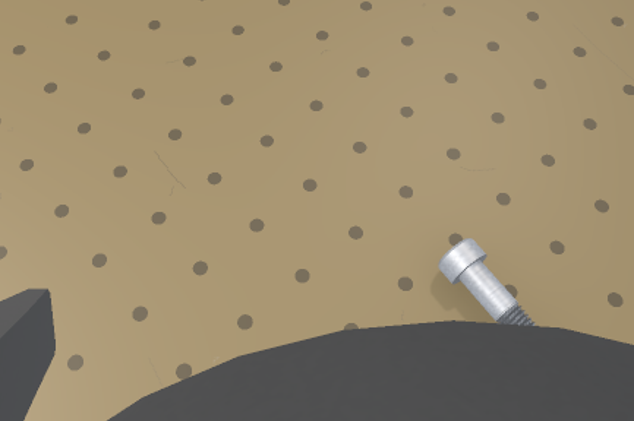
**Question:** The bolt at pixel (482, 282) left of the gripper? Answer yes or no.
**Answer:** No.

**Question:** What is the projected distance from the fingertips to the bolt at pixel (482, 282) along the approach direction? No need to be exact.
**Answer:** Roughly 11 cm.

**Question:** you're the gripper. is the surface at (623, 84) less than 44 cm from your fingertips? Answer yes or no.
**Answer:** Yes.

